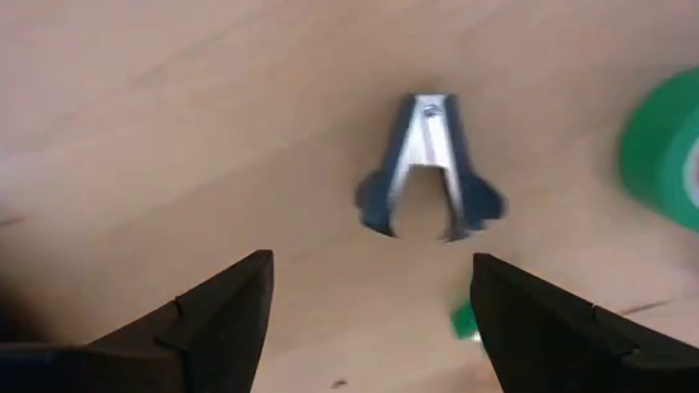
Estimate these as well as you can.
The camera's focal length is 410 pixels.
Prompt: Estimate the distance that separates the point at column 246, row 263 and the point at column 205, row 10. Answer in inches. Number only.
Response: 3.8

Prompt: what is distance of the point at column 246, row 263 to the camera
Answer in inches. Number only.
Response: 3.8

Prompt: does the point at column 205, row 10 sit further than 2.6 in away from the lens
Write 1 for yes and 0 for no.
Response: 1

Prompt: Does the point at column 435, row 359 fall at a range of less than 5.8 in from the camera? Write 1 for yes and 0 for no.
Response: 0

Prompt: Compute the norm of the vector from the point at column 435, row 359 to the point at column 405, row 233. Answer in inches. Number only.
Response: 3.0

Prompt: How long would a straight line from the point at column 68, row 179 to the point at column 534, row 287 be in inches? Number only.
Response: 6.8

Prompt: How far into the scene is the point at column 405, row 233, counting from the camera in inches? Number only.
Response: 7.0

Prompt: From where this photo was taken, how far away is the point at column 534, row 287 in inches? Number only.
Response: 3.3

